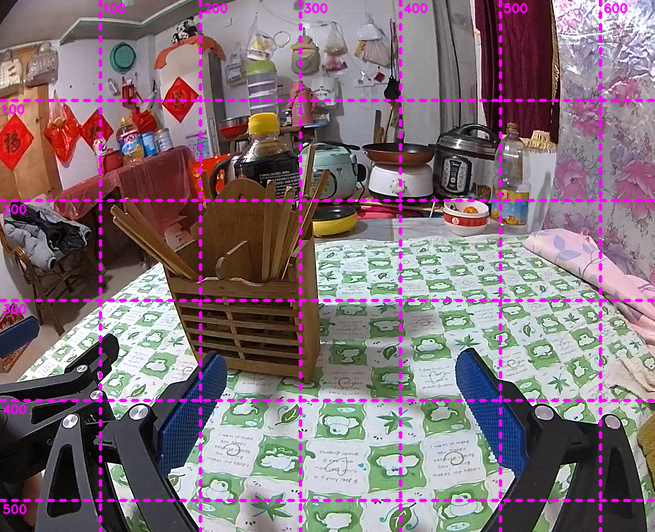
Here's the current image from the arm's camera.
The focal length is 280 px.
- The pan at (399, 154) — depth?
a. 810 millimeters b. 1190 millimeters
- a
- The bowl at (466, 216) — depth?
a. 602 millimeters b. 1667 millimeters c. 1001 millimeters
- a
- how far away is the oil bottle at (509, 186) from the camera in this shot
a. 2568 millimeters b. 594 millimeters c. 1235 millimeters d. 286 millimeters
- b
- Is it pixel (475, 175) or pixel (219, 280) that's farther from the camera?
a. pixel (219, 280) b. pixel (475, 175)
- b
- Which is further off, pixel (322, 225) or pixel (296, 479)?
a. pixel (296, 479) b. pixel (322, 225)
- b
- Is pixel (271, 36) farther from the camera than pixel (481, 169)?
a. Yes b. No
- a
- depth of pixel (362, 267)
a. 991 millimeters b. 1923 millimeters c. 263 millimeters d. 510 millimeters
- d
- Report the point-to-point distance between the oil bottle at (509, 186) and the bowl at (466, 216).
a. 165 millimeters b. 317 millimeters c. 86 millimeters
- a
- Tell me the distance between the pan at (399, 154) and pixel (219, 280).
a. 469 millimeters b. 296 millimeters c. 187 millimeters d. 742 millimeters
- d
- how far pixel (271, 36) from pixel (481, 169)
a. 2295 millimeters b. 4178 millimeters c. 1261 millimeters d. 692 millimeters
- a
